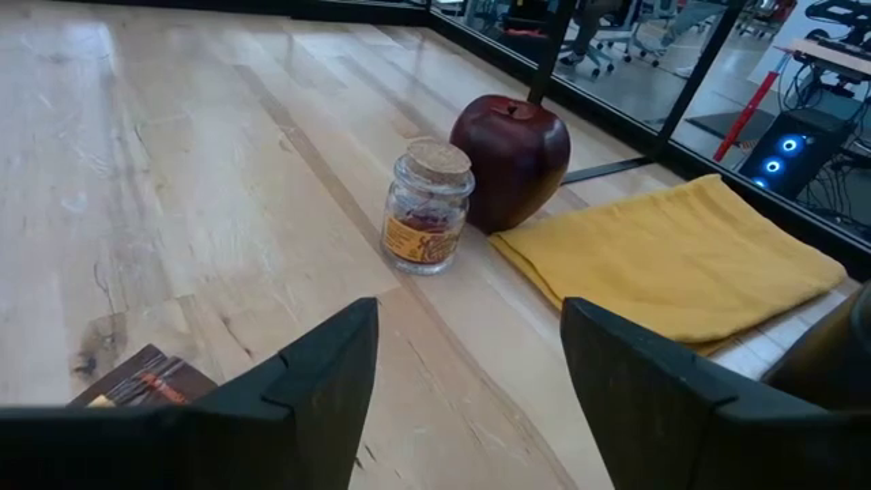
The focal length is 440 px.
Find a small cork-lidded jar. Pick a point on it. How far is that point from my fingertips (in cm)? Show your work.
Where the fingertips would meet: at (477, 318), depth: about 10.9 cm
Small cork-lidded jar: at (429, 206), depth: about 20.5 cm
Ahead = object depth - fingertip depth = 20.5 - 10.9 = 9.6 cm
Right of the fingertips: about -1.3 cm
Down from the fingertips: about -3.5 cm
Straight-line distance = sqrt(ahead^2 + right^2 + down^2) = sqrt(9.6^2 + (-1.3)^2 + (-3.5)^2) = 10.3 cm
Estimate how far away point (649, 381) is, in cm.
7.1
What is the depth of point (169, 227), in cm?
21.7
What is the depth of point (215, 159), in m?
0.270
